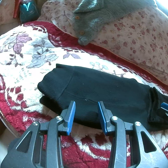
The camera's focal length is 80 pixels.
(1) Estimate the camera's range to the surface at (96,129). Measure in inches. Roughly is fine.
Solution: 6 in
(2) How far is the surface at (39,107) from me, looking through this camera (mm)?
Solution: 150 mm
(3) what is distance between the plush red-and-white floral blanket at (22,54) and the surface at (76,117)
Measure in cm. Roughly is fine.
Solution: 32 cm
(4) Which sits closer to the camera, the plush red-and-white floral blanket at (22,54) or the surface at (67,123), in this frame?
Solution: the surface at (67,123)
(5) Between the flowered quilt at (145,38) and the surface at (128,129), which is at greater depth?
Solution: the flowered quilt at (145,38)
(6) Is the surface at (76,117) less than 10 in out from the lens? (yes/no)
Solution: yes
